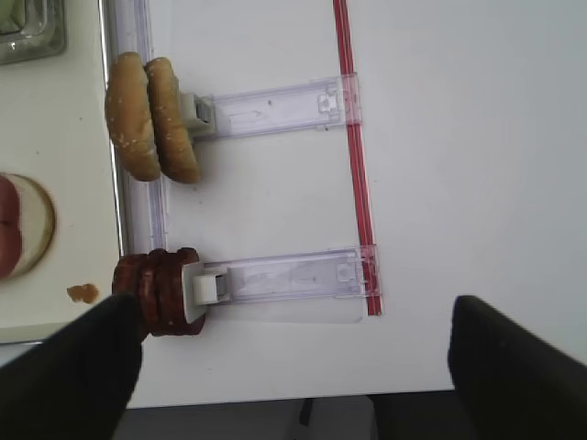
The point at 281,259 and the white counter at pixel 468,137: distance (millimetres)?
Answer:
168
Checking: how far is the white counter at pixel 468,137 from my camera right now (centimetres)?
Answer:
33.5
